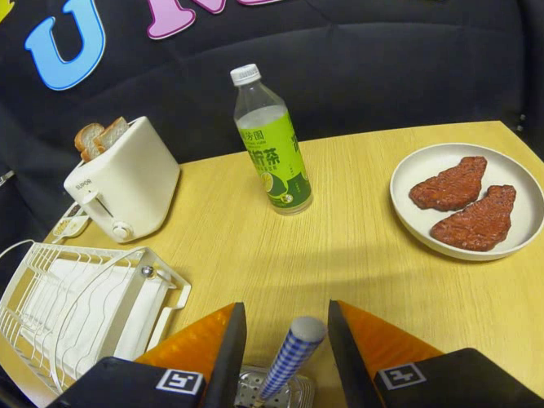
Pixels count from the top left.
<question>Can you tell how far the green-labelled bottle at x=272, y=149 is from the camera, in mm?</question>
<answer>278mm</answer>
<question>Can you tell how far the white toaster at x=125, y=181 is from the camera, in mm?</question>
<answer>336mm</answer>
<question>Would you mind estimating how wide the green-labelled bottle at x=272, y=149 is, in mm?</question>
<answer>58mm</answer>
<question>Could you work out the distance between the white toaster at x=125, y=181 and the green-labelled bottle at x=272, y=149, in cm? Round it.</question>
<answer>23cm</answer>
